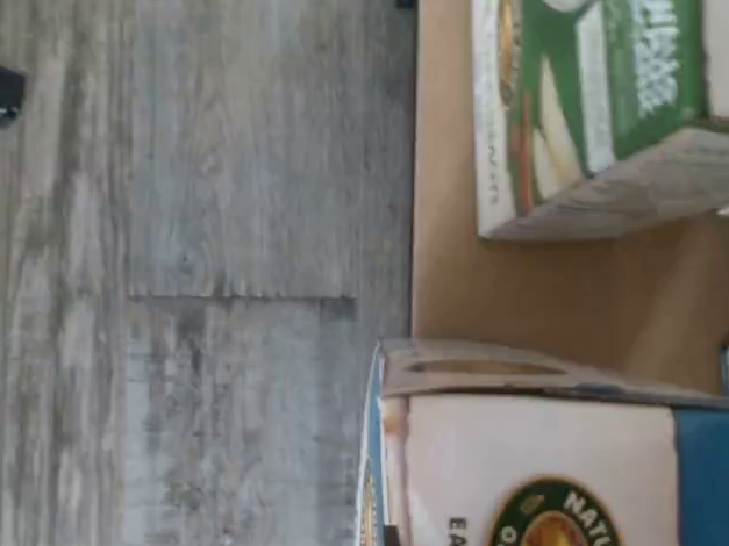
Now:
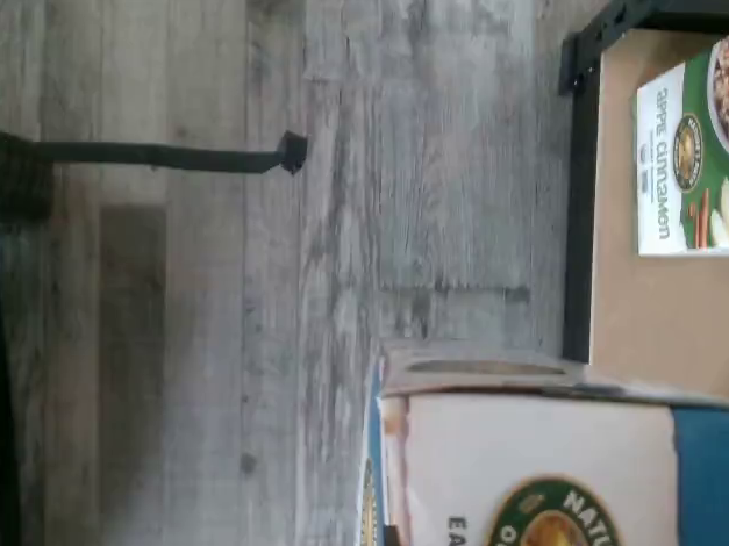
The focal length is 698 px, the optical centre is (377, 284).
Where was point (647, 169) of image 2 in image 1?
[480, 89]
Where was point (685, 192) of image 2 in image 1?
[508, 109]
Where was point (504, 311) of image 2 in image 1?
[317, 333]
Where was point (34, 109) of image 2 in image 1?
out of view
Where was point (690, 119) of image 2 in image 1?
out of view
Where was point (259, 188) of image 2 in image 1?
out of view
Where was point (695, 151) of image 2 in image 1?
[514, 24]
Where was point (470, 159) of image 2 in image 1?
[267, 104]
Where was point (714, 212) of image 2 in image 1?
[535, 131]
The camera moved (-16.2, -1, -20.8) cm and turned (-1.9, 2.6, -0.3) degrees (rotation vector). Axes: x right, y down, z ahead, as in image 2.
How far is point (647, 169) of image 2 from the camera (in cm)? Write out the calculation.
In image 1: (480, 89)
Lens distortion: small
Corrected for the turn = (480, 89) rotated by (1.9, -2.6, 0.3) degrees = (450, 65)
Shift in x = 450 - 647 = -197 px
Pixels from centre = 450 - 377 = 73 px
Depth = (focal length · move right - pixels from centre · move ahead) / shift = (698 · (-16.2) - 73 · (-20.8)) / (-197) = (-11307.6 - (-1518.4)) / (-197) = -9789.2 / (-197) = 49.7 cm
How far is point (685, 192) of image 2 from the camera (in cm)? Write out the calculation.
In image 1: (508, 109)
Lens distortion: small
Corrected for the turn = (508, 109) rotated by (1.9, -2.6, 0.3) degrees = (477, 86)
Shift in x = 477 - 685 = -208 px
Pixels from centre = 477 - 377 = 100 px
Depth = (focal length · move right - pixels from centre · move ahead) / shift = (698 · (-16.2) - 100 · (-20.8)) / (-208) = (-11307.6 - (-2080)) / (-208) = -9227.6 / (-208) = 44.4 cm
